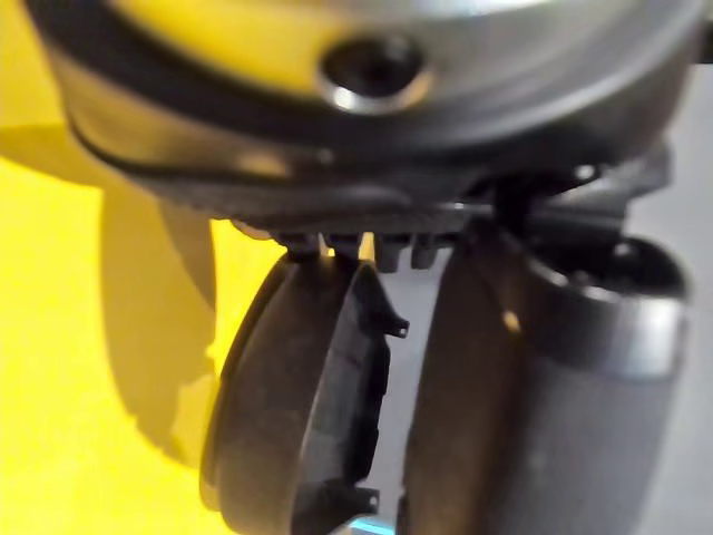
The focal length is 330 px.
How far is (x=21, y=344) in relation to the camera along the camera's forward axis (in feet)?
0.241

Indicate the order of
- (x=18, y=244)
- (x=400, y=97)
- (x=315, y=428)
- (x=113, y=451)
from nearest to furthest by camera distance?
(x=400, y=97)
(x=18, y=244)
(x=113, y=451)
(x=315, y=428)

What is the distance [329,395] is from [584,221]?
14.7 cm

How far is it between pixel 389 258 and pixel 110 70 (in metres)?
0.107

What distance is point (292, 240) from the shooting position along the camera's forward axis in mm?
120

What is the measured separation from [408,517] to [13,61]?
0.417ft

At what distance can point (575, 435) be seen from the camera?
4.6 centimetres

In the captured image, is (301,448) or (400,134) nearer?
(400,134)

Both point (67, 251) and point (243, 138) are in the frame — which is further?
point (67, 251)

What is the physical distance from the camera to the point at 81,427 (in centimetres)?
8.9

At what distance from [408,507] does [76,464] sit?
0.291ft

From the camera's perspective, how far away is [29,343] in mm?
75

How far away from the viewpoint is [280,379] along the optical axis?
0.128m

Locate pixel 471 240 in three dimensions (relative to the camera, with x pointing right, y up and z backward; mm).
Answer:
(19, 9, -62)

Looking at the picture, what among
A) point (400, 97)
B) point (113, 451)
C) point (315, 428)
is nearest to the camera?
point (400, 97)

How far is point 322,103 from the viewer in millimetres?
45

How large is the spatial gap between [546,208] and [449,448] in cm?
4.6

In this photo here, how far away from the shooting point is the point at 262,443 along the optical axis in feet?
0.408

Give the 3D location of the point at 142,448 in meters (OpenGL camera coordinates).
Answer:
(-0.074, -0.052, -0.108)

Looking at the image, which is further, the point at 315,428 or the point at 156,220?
the point at 315,428

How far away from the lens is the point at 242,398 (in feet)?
0.423

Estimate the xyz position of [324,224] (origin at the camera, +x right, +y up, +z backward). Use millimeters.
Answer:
(-11, 14, -77)

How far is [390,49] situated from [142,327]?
10.4 cm
